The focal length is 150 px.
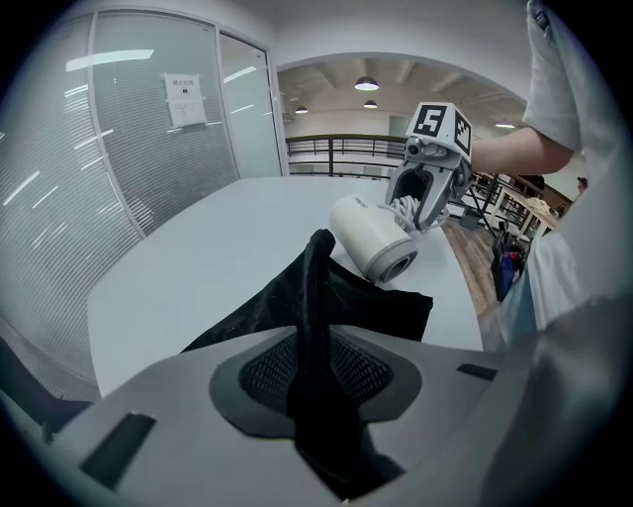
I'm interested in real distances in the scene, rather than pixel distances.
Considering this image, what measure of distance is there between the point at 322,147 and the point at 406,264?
2.614 m

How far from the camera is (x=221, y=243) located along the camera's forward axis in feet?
1.035

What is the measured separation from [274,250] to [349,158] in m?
2.730

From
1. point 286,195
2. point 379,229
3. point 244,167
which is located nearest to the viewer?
point 379,229

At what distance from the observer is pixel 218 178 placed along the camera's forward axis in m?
1.110

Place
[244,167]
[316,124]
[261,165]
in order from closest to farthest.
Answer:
[244,167] < [261,165] < [316,124]

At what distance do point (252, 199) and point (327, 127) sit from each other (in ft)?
17.010

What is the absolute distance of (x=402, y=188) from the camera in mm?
236

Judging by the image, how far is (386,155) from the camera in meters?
2.220

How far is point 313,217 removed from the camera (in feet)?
1.225

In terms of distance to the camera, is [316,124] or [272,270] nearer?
[272,270]

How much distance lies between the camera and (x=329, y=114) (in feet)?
12.040

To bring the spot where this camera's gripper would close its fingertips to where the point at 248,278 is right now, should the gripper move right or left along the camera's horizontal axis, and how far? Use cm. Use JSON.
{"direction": "left", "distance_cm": 11.5}

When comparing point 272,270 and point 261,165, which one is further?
point 261,165

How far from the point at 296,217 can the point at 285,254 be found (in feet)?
0.475

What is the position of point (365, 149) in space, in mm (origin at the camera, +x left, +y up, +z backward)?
(-920, 1828, -2250)

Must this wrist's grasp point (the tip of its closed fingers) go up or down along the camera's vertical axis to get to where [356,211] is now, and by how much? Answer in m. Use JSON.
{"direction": "up", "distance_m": 0.106}

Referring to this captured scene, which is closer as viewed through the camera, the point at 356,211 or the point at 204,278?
the point at 356,211

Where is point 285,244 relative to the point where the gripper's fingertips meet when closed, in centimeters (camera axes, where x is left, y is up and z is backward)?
(6.5, 7.0, -18.7)

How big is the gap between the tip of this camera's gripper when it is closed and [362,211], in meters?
0.137

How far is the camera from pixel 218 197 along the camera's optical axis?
0.590 meters

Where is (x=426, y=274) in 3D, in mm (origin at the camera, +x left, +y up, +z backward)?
(-192, -38, -215)

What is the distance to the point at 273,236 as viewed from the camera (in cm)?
32.0

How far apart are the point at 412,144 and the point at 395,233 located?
167 mm

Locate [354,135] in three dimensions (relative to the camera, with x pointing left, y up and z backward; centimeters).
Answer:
(-56.8, 162.0, -171.0)

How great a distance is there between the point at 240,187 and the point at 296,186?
304mm

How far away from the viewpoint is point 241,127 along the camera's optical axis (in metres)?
1.180
